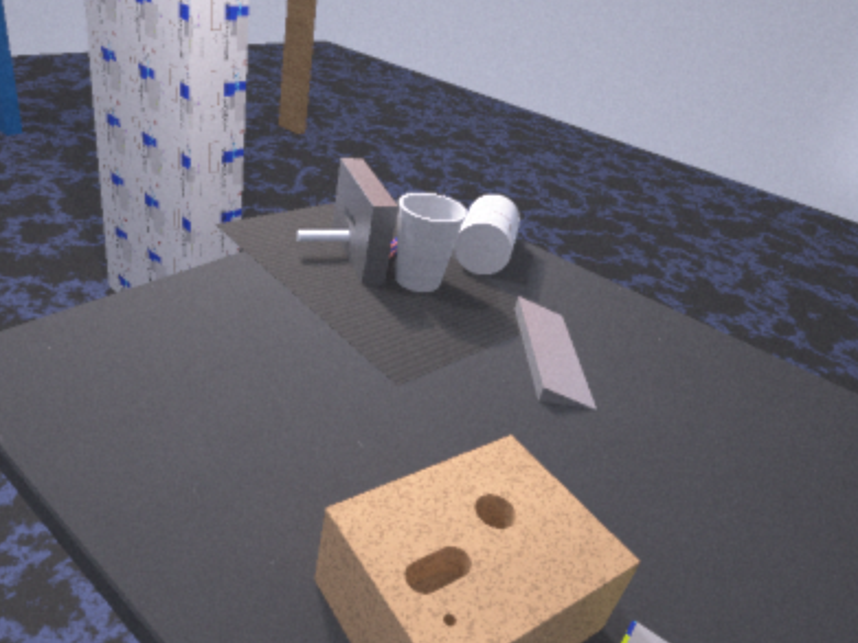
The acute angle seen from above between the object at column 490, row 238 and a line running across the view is 77 deg.
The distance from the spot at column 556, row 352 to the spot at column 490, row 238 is 16.6 cm.
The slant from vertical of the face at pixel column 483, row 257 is 0 deg.
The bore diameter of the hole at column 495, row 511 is 2.5 cm.
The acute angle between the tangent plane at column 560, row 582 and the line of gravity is 90 deg.
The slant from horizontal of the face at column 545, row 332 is 17 deg.
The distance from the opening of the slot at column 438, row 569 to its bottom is 2.2 cm.
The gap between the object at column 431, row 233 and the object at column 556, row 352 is 8.4 cm.
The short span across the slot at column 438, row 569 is 1.9 cm.
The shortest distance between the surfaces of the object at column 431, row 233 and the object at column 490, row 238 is 2.9 cm.
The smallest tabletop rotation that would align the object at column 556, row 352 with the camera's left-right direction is 89 deg.
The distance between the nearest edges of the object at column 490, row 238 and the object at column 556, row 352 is 6.1 cm.
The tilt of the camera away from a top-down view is 58 deg.
